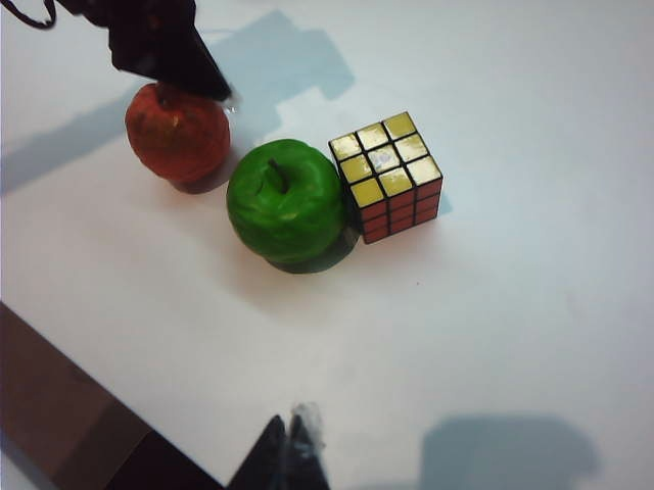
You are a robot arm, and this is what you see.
[INFO] closer to camera (the point at (x=52, y=32) vs the point at (x=319, y=322)): point at (x=319, y=322)
[INFO] the point at (x=526, y=271) depth value (cm): 31.6
[INFO] the point at (x=542, y=304) z distance from camera (cm): 30.7
[INFO] the point at (x=221, y=267) range from camera (cm): 34.6
[INFO] Euclidean distance the point at (x=52, y=32) to the point at (x=104, y=185) (cm): 20.6
[INFO] distance from camera to the point at (x=293, y=87) (cm): 40.2
